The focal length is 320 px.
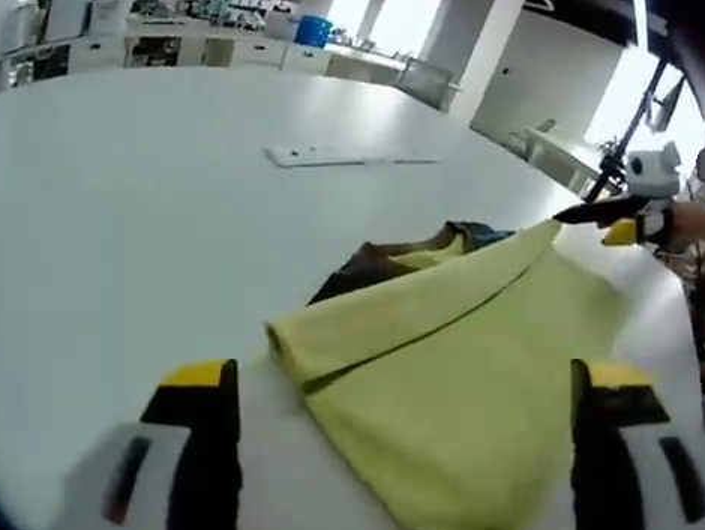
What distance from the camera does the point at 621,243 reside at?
239mm

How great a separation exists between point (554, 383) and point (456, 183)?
0.338 m

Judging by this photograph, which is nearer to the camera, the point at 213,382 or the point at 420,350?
the point at 213,382

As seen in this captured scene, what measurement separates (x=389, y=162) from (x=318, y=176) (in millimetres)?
138

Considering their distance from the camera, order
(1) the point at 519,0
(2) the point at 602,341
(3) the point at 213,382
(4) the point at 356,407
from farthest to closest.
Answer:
(1) the point at 519,0, (2) the point at 602,341, (4) the point at 356,407, (3) the point at 213,382

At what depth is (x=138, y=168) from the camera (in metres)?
0.259

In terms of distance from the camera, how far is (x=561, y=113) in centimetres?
362.1

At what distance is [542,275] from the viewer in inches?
11.76

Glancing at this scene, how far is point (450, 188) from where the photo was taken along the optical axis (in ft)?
1.390

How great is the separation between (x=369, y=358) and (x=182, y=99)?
0.517 m

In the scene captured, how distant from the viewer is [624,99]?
9.139 feet

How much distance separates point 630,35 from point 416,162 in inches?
204.22

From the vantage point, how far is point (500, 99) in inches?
168.09

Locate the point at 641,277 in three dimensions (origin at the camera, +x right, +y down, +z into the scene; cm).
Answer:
(52.8, 4.2, 40.4)

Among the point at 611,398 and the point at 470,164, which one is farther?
the point at 470,164

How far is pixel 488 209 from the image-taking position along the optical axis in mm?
408

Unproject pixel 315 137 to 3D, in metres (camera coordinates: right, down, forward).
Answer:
(-0.058, -0.184, 0.434)

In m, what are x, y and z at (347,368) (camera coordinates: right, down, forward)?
(-0.004, 0.057, 0.167)

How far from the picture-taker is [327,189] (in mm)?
327

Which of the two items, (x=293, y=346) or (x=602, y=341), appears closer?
(x=293, y=346)

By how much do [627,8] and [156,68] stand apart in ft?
15.451

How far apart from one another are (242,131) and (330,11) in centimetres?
746.3

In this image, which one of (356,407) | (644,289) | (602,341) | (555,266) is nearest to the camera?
(356,407)
